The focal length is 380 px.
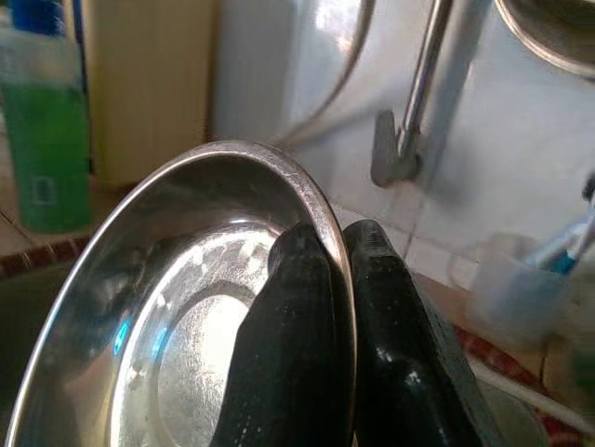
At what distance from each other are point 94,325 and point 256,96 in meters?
0.37

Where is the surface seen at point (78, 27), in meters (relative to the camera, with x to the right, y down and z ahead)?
(-0.204, -0.178, 0.349)

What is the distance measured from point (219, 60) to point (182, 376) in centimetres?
44.1

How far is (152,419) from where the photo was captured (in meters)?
0.16

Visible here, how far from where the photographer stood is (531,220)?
33.0 centimetres

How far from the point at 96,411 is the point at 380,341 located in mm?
166

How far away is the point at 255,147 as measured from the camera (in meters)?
0.12

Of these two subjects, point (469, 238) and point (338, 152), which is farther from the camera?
point (338, 152)

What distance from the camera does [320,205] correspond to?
9.2 centimetres

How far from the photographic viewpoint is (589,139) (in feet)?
0.96

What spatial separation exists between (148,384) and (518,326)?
278 mm

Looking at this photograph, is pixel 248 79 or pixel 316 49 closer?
pixel 316 49

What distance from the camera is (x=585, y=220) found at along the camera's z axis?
245mm

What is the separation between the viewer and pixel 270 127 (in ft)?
1.55

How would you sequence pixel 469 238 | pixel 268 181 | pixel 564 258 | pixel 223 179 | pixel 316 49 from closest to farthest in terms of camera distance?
pixel 268 181, pixel 223 179, pixel 564 258, pixel 469 238, pixel 316 49

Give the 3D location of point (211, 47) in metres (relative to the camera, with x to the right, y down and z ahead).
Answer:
(-0.109, -0.218, 0.478)

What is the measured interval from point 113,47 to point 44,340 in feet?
1.00

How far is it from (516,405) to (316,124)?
323mm

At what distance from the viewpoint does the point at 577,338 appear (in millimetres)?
250

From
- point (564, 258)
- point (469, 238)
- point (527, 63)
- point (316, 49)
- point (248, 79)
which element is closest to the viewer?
point (564, 258)

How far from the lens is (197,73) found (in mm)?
464

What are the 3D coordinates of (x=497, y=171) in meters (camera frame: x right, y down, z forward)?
(0.182, -0.042, 0.337)

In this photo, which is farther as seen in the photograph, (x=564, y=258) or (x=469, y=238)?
(x=469, y=238)
